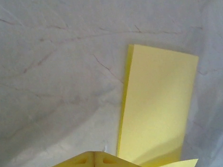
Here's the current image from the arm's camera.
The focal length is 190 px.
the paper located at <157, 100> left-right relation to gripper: right
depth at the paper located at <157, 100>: 16.6 centimeters
